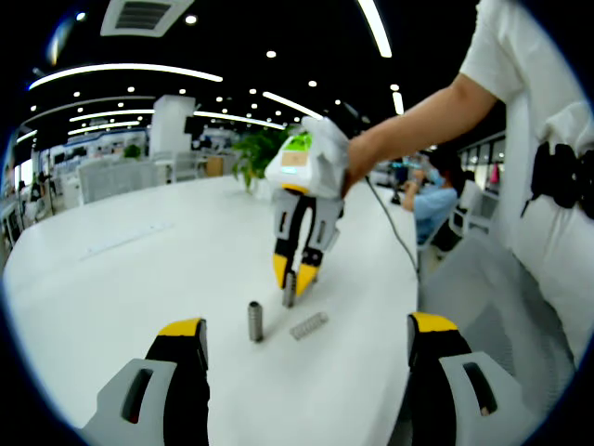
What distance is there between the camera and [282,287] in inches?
9.98

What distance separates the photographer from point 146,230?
386 millimetres

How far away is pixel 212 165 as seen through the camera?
3997mm

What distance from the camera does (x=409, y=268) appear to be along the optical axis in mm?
394

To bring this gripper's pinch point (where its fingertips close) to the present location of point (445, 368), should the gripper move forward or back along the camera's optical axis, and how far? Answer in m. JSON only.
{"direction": "back", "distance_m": 0.068}

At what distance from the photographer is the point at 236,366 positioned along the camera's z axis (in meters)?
0.158

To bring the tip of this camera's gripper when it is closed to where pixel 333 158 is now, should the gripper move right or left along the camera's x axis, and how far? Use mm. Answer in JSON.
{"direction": "right", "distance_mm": 22}

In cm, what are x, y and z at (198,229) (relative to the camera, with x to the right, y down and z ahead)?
(-26.5, 0.4, 44.5)

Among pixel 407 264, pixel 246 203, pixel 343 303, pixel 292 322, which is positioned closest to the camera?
pixel 292 322

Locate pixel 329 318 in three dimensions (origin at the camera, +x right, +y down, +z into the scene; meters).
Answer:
(0.036, 0.123, 0.246)

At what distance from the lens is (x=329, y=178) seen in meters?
0.178

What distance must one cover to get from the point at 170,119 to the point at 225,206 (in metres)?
5.398

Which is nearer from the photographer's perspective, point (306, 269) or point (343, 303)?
point (306, 269)

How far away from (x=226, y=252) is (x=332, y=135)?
307 millimetres

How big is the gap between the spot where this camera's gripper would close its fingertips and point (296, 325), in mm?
130

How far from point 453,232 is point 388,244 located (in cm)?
208.8

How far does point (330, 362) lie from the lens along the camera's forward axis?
0.587 feet

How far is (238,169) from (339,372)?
807 millimetres

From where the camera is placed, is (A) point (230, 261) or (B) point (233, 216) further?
(B) point (233, 216)

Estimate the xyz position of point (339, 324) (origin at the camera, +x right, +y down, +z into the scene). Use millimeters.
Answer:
(47, 129, 236)

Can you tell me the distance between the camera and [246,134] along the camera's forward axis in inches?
216.71

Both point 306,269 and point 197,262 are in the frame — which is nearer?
point 306,269

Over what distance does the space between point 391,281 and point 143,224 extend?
2.062 ft

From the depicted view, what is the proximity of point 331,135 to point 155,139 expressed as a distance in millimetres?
5868

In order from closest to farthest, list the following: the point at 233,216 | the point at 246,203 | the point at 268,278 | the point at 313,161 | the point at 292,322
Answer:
the point at 313,161 < the point at 292,322 < the point at 268,278 < the point at 233,216 < the point at 246,203

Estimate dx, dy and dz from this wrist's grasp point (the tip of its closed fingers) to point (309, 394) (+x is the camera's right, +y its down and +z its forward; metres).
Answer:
(0.002, 0.103, 0.024)

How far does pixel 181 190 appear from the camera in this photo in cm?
80.6
